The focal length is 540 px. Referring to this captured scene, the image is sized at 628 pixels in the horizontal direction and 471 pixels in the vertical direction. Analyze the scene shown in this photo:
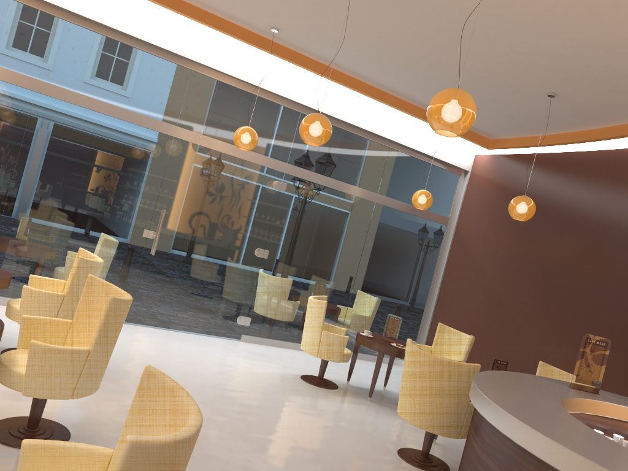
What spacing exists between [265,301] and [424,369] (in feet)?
12.1

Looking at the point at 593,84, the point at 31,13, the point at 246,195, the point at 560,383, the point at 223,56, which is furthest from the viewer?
the point at 246,195

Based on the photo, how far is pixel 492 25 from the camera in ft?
16.4

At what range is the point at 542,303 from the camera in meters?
7.46

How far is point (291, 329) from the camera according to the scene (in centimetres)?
815

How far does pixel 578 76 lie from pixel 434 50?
1.50 metres

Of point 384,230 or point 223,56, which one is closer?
point 223,56

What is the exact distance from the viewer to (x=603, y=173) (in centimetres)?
708

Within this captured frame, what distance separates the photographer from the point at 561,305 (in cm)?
717

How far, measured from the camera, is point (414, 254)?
9074 millimetres

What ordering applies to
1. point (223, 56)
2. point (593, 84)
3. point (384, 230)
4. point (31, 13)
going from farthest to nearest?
1. point (384, 230)
2. point (223, 56)
3. point (31, 13)
4. point (593, 84)

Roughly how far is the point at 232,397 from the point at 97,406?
1.41m

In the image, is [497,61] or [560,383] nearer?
[560,383]

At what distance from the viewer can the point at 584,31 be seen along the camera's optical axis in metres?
4.69

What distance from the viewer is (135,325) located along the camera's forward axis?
709cm

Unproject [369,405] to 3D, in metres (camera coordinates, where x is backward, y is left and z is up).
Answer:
(-6.23, -0.64, -1.95)

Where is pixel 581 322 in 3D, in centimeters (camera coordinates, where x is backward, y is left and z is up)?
(-682, -336, -109)

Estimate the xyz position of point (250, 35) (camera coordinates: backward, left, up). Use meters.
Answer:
(-6.82, 0.80, 2.51)

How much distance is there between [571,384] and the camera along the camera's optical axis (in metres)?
3.97

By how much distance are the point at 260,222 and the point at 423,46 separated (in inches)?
128

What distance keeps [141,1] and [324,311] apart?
4256 mm

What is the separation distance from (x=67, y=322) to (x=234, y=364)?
9.57 ft

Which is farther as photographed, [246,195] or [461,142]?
[461,142]
